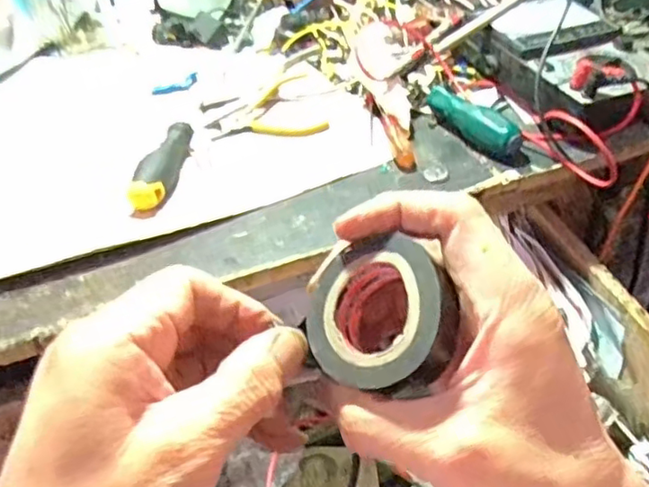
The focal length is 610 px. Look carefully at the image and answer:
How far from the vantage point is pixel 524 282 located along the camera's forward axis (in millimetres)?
216

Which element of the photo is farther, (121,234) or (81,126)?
(81,126)

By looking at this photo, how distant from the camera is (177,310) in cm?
21.4

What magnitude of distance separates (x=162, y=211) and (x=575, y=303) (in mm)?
331

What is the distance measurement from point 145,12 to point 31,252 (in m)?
0.382

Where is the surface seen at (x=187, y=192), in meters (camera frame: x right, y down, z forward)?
(-0.107, -0.040, 0.475)

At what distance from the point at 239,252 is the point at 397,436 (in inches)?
9.25

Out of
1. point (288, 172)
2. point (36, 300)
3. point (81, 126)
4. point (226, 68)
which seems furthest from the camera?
point (226, 68)

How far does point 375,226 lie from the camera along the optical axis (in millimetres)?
232

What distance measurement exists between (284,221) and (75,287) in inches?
5.84

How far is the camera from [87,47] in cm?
67.2

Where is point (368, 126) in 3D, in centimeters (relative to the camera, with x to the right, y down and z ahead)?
(3.7, -10.0, 51.8)

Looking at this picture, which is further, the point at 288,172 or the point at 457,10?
the point at 457,10

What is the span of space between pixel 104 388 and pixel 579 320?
1.305ft

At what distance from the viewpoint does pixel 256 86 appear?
0.571 m

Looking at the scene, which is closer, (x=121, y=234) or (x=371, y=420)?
(x=371, y=420)

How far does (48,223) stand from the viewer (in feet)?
1.504

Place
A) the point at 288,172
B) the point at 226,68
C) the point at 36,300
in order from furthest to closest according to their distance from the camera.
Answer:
the point at 226,68
the point at 288,172
the point at 36,300

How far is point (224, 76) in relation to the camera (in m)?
0.595

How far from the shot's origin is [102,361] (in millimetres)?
187

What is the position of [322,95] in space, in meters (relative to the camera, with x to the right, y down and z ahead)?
(-0.002, -0.136, 0.561)

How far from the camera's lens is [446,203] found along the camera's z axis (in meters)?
0.227
